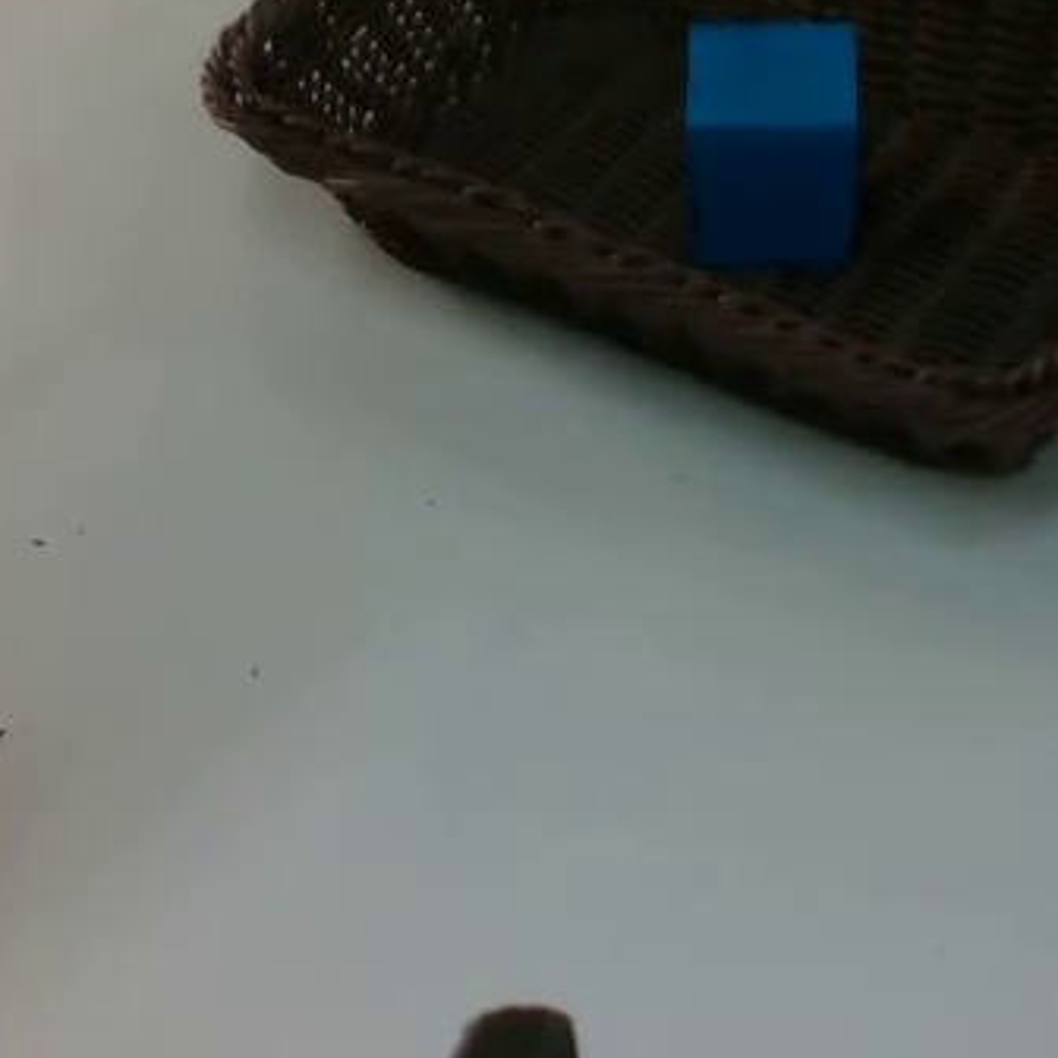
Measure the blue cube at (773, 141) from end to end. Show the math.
Actual size: about 6.9 cm
Edge pixels: (773, 23), (773, 266)
Size in pixels = 266 - 23 = 243 px
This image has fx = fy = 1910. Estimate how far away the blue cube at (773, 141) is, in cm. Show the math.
Distance from the camera = focal length * actual size / size in pixels = 1910 * 6.9 / 243 = 54.2 cm
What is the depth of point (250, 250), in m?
0.613
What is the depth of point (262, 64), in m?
0.577
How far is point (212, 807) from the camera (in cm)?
47.4
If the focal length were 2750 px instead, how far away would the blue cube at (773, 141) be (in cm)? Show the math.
Distance from the camera = focal length * actual size / size in pixels = 2750 * 6.9 / 243 = 78.1 cm
